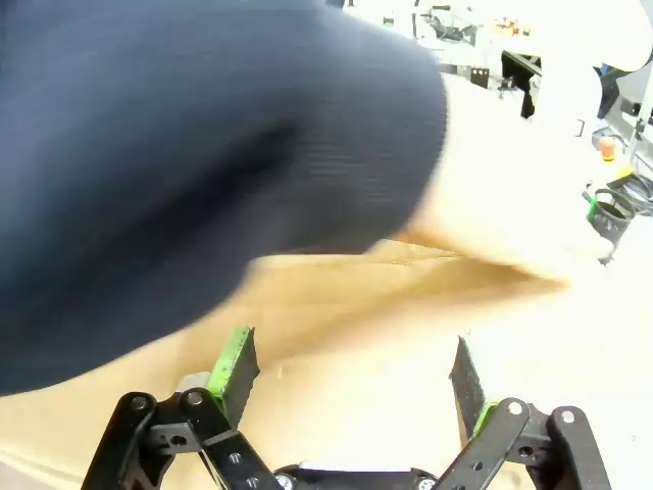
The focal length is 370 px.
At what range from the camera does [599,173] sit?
547 millimetres

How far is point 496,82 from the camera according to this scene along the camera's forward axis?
1710 mm

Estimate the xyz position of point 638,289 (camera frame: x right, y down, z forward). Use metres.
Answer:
(0.502, 0.062, 0.442)

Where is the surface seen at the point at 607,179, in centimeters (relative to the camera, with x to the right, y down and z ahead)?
(55.4, -14.1, 57.2)

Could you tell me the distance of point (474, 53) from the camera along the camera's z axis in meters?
1.350

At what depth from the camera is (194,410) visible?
4.07 inches

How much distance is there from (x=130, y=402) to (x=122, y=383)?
186 mm

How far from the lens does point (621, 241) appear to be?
52.2cm

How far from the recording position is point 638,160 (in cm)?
65.7

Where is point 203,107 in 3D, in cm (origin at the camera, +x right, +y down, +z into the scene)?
(-3.2, -3.8, 8.9)

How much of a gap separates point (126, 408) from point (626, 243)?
0.745 metres

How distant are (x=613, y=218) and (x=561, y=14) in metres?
0.332

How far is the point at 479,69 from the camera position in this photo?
4.686ft

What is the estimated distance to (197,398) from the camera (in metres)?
0.110

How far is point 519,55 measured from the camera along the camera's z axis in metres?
1.435

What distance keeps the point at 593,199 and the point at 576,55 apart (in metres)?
0.238
